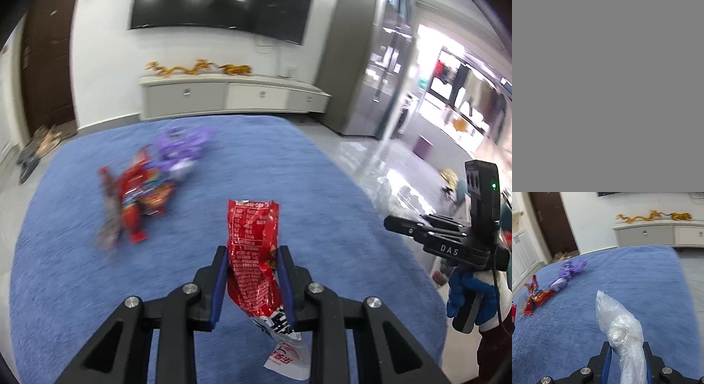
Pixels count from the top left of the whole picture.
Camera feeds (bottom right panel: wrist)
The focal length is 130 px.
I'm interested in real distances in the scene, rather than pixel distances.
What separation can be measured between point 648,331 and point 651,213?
1527 millimetres

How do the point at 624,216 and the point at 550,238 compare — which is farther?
the point at 550,238

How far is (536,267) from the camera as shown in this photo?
2.49 m

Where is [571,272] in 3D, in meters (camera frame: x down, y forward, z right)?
(-0.047, 0.368, -0.104)

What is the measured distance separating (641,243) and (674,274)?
1.23 metres

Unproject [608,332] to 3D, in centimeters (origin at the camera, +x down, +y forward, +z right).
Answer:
(3.7, 10.6, 0.0)

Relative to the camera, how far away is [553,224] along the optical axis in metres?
2.25

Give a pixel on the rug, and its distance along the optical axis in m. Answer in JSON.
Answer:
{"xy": [649, 283], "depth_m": 0.258}

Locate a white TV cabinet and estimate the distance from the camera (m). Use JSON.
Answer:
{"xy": [683, 233], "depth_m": 1.202}

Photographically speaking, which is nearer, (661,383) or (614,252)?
(661,383)

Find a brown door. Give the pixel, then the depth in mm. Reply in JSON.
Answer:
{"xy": [552, 209], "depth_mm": 2069}

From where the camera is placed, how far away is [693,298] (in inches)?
31.26

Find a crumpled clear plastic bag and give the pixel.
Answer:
[625,334]

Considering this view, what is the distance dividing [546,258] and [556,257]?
0.902 ft

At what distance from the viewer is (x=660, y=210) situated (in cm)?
132.6

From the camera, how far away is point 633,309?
214mm

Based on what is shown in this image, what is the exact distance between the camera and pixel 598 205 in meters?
1.44

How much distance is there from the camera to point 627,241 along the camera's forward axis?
1.40 m

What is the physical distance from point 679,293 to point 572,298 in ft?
0.73

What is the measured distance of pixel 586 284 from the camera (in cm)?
32.1
